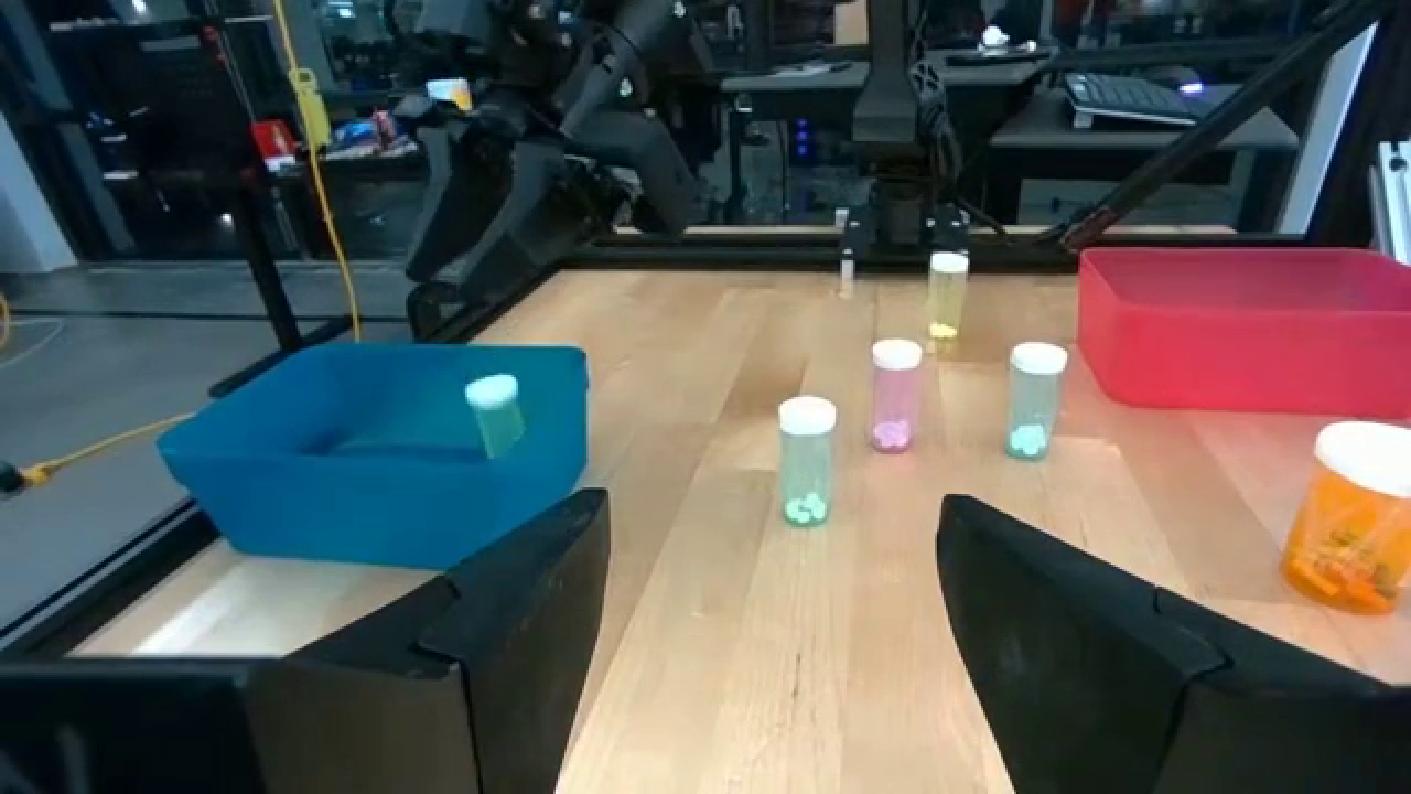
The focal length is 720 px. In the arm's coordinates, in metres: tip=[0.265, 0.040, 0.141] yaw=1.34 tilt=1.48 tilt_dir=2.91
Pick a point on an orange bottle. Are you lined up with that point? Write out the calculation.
Orange bottle: at (1350, 539)
Going straight down, the gripper lands: below the image
Offset right in the image ≈ 0.241 m
Offset up in the image ≈ 0.142 m
Image right, in the arm's axes = (cos(yaw), sin(yaw)) = (cos(1.34), sin(1.34)) = (0.229, 0.973)
Image up, in the arm's axes = (-sin(yaw), cos(yaw)) = (-0.973, 0.229)
Move = offset right * image right + offset up * image up = 0.241 * (0.229, 0.973) + 0.142 * (-0.973, 0.229) = (-0.083, 0.267) m
Target = tip + move = (0.265, 0.040) + (-0.083, 0.267) = (0.182, 0.307) m
Length of the move = sqrt((-0.083)^2 + 0.267^2) = 0.280 m
Lined up (within 0.02 m)? 0.280 >= 0.02, so no
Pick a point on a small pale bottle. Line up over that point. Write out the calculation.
Small pale bottle: at (492, 393)
Going straight down, the gripper lands: below the image
Offset right in the image ≈ -0.128 m
Offset up in the image ≈ 0.250 m
Image right, in the arm's axes = (cos(yaw), sin(yaw)) = (cos(1.34), sin(1.34)) = (0.229, 0.973)
Image up, in the arm's axes = (-sin(yaw), cos(yaw)) = (-0.973, 0.229)
Move = offset right * image right + offset up * image up = -0.128 * (0.229, 0.973) + 0.250 * (-0.973, 0.229) = (-0.273, -0.067) m
Target = tip + move = (0.265, 0.040) + (-0.273, -0.067) = (-0.008, -0.027) m
Length of the move = sqrt((-0.273)^2 + (-0.067)^2) = 0.281 m
Already lined up (within 0.02 m)? 0.281 >= 0.02, so no
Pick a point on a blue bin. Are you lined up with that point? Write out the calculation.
Blue bin: at (331, 464)
Going straight down, the gripper lands: below the image
Offset right in the image ≈ -0.182 m
Offset up in the image ≈ 0.183 m
Image right, in the arm's axes = (cos(yaw), sin(yaw)) = (cos(1.34), sin(1.34)) = (0.229, 0.973)
Image up, in the arm's axes = (-sin(yaw), cos(yaw)) = (-0.973, 0.229)
Move = offset right * image right + offset up * image up = -0.182 * (0.229, 0.973) + 0.183 * (-0.973, 0.229) = (-0.220, -0.135) m
Target = tip + move = (0.265, 0.040) + (-0.220, -0.135) = (0.045, -0.095) m
Length of the move = sqrt((-0.220)^2 + (-0.135)^2) = 0.258 m
Lined up (within 0.02 m)? 0.258 >= 0.02, so no
